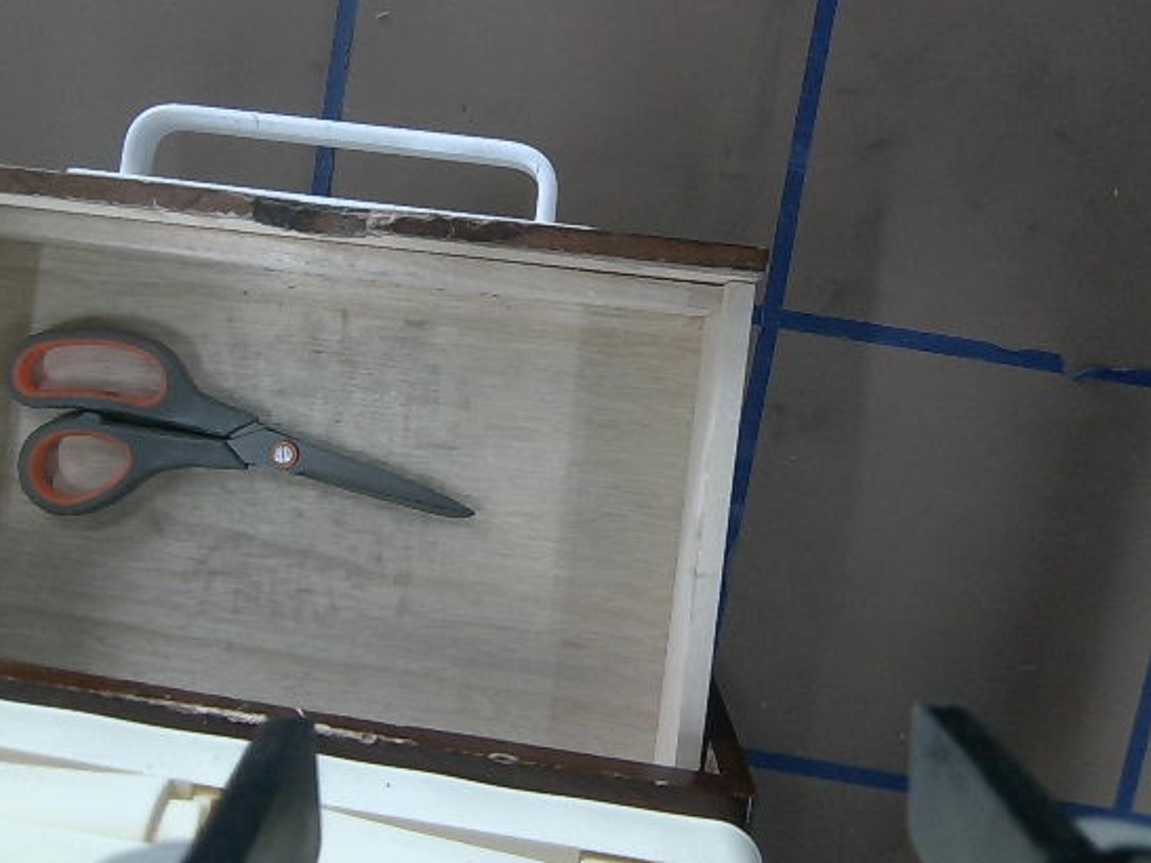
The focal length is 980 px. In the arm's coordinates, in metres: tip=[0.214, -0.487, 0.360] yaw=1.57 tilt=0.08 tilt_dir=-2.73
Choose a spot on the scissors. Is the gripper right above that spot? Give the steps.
Scissors: pixel (158, 426)
Going straight down, the gripper lands at: (588, 497)
Offset right in the image: about -0.175 m
Offset up in the image: about 0.033 m
Image right, in the arm's axes = (cos(yaw), sin(yaw)) = (cos(1.57), sin(1.57)) = (0.001, 1.000)
Image up, in the arm's axes = (-sin(yaw), cos(yaw)) = (-1.000, 0.001)
Move = offset right * image right + offset up * image up = -0.175 * (0.001, 1.000) + 0.033 * (-1.000, 0.001) = (-0.033, -0.175) m
Target = tip + move = (0.214, -0.487) + (-0.033, -0.175) = (0.181, -0.662) m
Length of the move = sqrt((-0.033)^2 + (-0.175)^2) = 0.178 m
Lined up (within 0.02 m)? 0.178 >= 0.02, so no
